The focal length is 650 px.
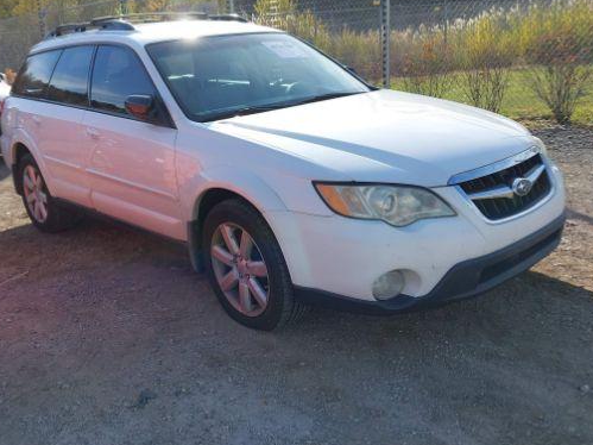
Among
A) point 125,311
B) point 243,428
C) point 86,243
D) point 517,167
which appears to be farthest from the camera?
point 86,243

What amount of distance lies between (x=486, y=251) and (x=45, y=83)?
4008 mm

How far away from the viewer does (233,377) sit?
132 inches

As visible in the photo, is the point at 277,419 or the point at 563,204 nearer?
the point at 277,419

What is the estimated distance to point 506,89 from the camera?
984cm

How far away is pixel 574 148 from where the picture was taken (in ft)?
24.1

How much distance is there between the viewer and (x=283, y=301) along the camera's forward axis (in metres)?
3.45

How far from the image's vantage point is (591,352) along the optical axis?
3.37 metres

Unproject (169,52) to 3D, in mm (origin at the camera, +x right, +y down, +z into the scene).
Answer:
(-850, -1132, 4300)

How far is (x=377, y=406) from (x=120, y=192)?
2418 mm

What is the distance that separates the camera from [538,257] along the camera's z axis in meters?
3.56

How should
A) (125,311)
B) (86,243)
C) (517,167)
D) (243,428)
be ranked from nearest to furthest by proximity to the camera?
(243,428) → (517,167) → (125,311) → (86,243)

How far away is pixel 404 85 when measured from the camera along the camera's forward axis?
991 cm

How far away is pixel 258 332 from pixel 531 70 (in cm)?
707

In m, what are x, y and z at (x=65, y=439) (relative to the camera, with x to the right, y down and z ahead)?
(-1.05, 0.99, 2.94)

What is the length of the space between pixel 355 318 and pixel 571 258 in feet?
5.43

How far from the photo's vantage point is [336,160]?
127 inches

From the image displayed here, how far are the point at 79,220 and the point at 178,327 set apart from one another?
251 centimetres

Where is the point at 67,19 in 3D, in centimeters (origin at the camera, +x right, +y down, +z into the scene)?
(-640, -566, 1781)

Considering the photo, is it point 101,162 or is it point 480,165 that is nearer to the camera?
point 480,165

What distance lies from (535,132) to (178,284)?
553 cm

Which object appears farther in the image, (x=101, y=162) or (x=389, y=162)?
(x=101, y=162)

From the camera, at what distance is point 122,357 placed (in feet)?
11.9
